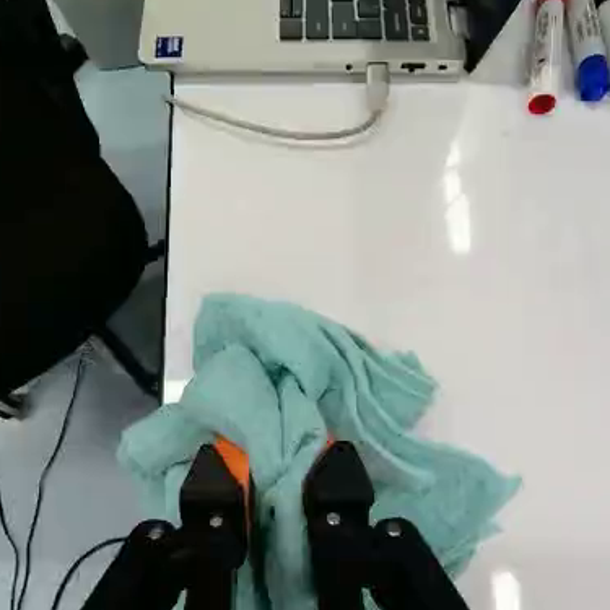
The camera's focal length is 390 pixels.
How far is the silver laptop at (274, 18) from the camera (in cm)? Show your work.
True size: about 21.5 cm
Opposite edges: (143, 18), (456, 18)
Apparent size = 456 - 143 = 313 px
Distance from the camera = focal length * true size / apparent size = 390 * 21.5 / 313 = 26.8 cm
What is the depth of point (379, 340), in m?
0.222
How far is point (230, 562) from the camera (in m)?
0.113
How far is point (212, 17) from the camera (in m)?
0.260
